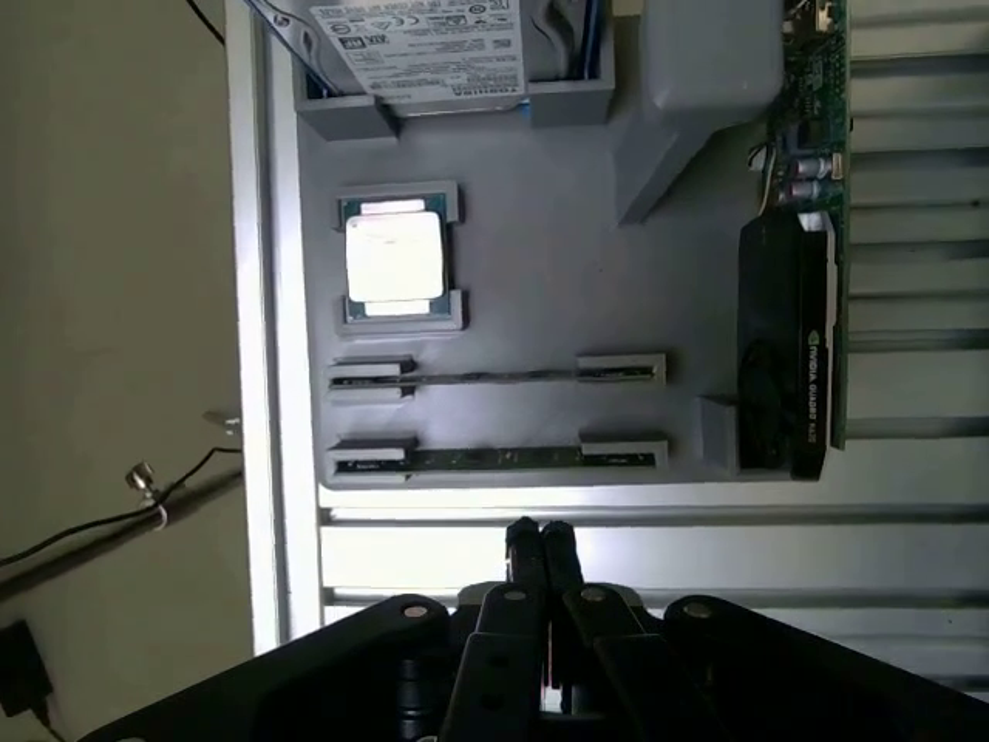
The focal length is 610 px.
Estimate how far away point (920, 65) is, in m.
0.262
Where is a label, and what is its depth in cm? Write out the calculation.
Position in the image: (418, 50)
Opposite edges: (340, 52), (521, 52)
Apparent size = 521 - 340 = 181 px
Real size ≈ 6.1 cm
Depth = focal length * real size / apparent size = 610 * 6.1 / 181 = 20.6 cm
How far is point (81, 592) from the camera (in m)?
1.277
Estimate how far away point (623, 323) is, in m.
0.267
